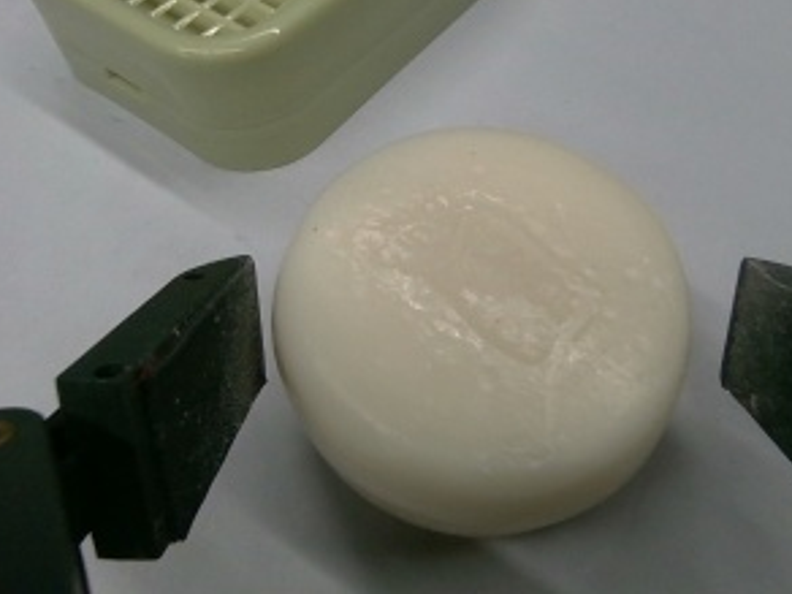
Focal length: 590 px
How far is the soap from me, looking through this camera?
8.3 cm.
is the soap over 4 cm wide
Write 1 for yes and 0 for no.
1
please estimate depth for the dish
12.1 cm.
